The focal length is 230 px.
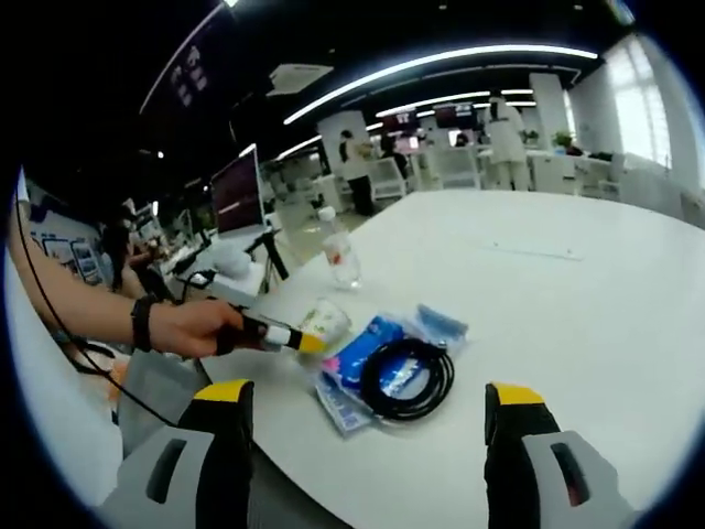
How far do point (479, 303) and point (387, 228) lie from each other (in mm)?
483

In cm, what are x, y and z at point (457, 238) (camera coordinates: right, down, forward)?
(25.5, -10.1, 58.3)

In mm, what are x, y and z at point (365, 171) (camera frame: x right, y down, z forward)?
(40, -1394, 2885)

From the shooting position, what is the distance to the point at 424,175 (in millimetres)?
3591

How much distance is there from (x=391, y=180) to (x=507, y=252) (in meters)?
2.494

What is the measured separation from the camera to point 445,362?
0.257 meters

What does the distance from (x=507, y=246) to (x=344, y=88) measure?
4073 mm

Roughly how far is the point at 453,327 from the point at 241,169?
0.678 m

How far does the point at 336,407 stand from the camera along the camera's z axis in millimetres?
249

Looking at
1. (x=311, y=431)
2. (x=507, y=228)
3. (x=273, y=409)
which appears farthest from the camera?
(x=507, y=228)

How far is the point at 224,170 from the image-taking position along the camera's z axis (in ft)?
2.075

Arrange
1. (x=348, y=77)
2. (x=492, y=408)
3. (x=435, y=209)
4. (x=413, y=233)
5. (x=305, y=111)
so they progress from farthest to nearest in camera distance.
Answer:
(x=305, y=111)
(x=348, y=77)
(x=435, y=209)
(x=413, y=233)
(x=492, y=408)

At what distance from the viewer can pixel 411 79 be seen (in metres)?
3.302

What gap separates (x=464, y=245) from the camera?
54.3 cm

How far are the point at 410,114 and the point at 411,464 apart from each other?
390.5 centimetres

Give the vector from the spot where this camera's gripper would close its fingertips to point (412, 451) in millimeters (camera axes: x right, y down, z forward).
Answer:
(42, 132, 66)

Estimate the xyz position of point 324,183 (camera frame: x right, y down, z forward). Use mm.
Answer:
(-635, -1562, 3679)

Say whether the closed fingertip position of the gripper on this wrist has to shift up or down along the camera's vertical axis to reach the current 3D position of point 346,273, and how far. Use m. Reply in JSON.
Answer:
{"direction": "up", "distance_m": 0.060}

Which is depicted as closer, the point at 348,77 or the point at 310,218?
the point at 348,77

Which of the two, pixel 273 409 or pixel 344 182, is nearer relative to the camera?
pixel 273 409

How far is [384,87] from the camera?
352.9 cm

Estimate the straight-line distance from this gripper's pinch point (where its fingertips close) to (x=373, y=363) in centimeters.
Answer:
15.7

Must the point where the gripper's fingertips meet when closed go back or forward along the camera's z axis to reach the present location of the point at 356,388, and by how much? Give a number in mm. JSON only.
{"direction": "forward", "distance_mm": 130}

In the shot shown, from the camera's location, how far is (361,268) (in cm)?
58.0

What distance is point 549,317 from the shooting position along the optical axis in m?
0.276

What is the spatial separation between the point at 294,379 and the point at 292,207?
4.678m

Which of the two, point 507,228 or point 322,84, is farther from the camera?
point 322,84
